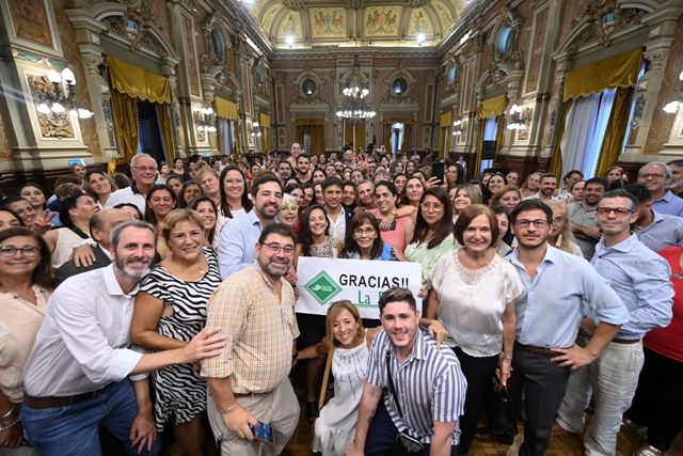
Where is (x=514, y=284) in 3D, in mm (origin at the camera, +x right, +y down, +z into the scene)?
(1083, 353, 1803)

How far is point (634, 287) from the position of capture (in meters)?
1.93

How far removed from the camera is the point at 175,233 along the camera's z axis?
1.87 m

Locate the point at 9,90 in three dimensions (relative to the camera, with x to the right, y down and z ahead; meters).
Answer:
(-5.46, -2.26, 4.75)

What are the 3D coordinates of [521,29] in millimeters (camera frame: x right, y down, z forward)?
(6388, -7051, 10258)

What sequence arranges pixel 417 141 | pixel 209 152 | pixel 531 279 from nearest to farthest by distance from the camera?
1. pixel 531 279
2. pixel 209 152
3. pixel 417 141

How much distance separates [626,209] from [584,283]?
691 mm

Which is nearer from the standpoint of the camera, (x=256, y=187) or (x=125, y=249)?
(x=125, y=249)

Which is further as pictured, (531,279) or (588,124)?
(588,124)

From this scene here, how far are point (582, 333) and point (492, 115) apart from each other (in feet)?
41.2

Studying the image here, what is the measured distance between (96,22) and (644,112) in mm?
11452

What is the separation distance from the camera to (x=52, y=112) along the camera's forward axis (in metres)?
5.35

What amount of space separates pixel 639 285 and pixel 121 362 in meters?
3.17

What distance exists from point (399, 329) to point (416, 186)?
2.29 m

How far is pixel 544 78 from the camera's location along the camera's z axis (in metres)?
9.00

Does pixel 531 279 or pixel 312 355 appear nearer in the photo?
pixel 531 279

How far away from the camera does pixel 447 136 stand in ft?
59.6

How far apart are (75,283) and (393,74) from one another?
21.2 m

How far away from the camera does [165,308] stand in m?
1.77

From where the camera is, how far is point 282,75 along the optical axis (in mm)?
19719

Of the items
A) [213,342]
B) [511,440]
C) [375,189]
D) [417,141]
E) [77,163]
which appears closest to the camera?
[213,342]

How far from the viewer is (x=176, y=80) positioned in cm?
935

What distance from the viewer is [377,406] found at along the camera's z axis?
1.98 meters
